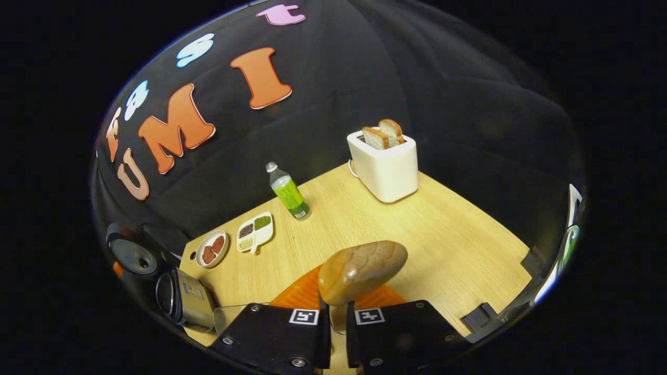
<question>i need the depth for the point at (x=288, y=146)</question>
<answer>Looks like 60.3 cm.</answer>
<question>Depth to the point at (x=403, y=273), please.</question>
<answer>It's about 25.6 cm away.</answer>
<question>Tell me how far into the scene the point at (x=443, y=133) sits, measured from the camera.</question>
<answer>56.1 cm, roughly.</answer>
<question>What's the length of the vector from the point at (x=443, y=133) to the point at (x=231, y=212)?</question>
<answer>Looks like 101.9 cm.</answer>
